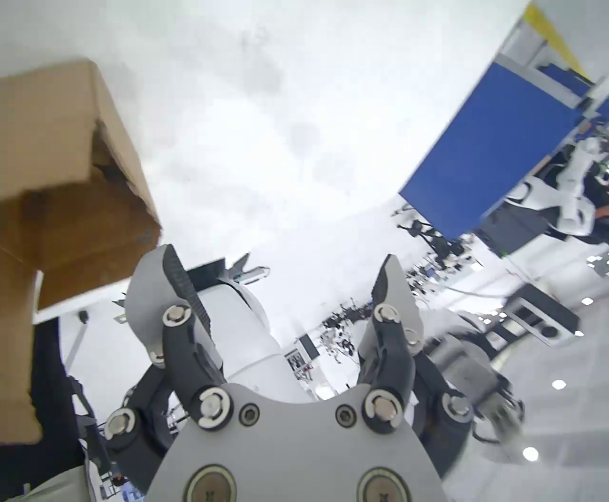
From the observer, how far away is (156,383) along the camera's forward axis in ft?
0.259

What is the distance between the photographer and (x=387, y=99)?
28.8cm

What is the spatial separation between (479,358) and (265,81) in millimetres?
349

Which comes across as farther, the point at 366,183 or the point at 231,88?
the point at 366,183

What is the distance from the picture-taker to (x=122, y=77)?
143 millimetres

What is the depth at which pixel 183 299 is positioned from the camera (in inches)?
3.45

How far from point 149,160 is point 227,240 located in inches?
6.58

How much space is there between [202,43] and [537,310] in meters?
0.378

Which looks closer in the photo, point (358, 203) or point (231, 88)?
point (231, 88)

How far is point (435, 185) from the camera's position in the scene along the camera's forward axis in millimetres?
982

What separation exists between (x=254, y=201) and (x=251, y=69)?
15.5cm

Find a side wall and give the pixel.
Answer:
[56,166]

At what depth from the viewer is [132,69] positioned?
0.143 m

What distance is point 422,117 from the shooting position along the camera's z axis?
0.355m

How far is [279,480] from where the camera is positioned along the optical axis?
0.047 meters

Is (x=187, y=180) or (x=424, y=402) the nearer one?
(x=424, y=402)

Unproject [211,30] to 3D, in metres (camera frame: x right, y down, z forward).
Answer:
(-0.059, -0.159, 0.148)

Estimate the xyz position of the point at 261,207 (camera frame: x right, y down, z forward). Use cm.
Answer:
(-5.1, -7.2, 33.2)
